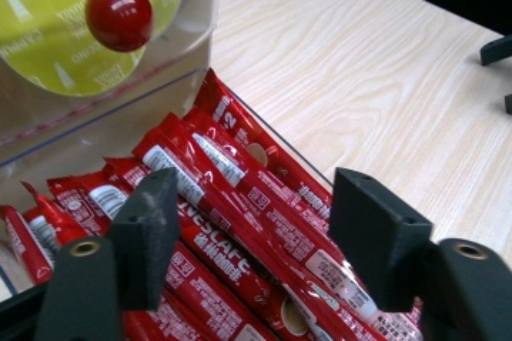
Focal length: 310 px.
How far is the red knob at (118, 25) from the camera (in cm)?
7.5
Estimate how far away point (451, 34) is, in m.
0.39
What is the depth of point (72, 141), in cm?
12.9
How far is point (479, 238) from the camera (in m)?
0.22
